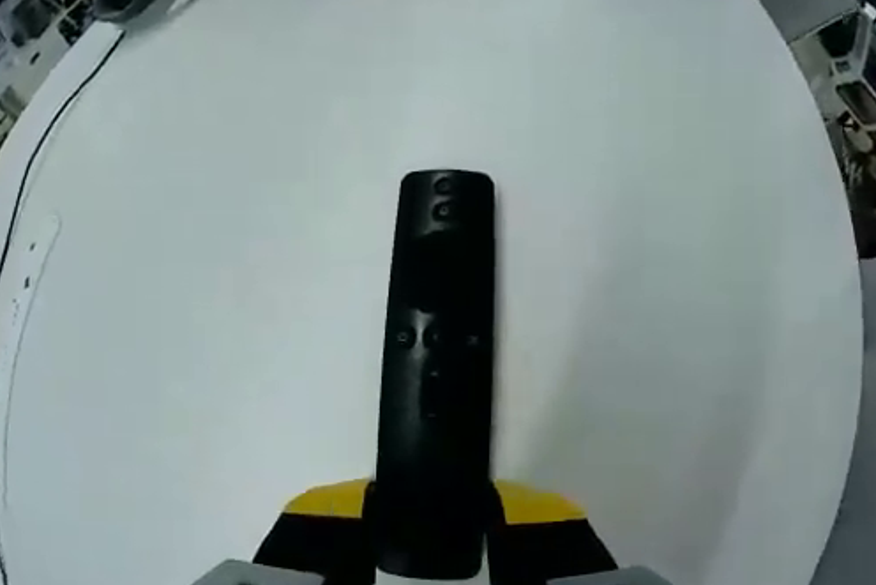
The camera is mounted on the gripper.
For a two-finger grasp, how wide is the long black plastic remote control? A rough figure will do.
4 cm
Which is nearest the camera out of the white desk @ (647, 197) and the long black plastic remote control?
the long black plastic remote control
